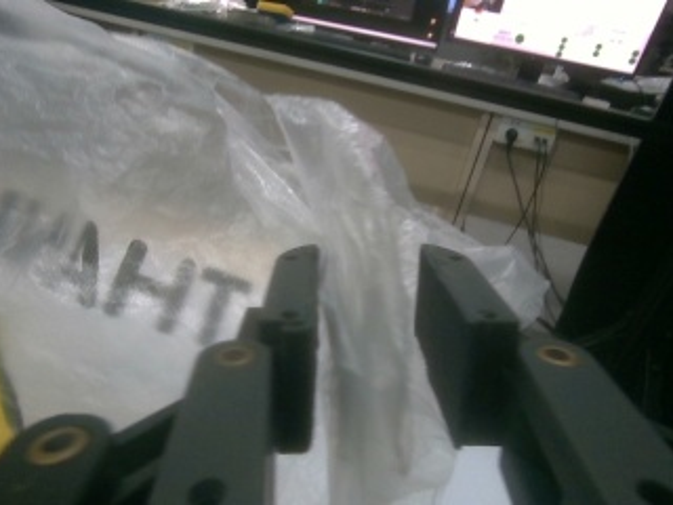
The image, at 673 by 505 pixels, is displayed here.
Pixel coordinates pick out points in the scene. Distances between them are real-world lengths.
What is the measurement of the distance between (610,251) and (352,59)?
79.2cm

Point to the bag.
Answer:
[93, 135]

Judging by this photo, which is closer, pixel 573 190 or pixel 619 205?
pixel 619 205

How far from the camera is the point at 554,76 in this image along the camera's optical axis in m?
1.622

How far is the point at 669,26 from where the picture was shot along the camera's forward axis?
1364mm

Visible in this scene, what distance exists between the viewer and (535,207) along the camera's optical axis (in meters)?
1.511

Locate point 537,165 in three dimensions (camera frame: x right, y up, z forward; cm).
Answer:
(63.4, 27.6, 145.5)

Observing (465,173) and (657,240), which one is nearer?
(657,240)

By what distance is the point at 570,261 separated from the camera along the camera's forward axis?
149.3 cm

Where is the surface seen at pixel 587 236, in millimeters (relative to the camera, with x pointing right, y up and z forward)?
(831, 52, 1525)

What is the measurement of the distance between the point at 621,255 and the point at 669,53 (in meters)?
0.731

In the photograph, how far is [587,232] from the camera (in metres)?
1.521

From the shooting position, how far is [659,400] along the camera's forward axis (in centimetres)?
110.4

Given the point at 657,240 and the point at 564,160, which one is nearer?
the point at 657,240

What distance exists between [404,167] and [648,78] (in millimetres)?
839

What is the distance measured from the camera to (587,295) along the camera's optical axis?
122.6 cm

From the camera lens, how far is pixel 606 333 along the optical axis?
46.78 inches

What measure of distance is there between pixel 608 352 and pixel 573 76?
3.123 ft
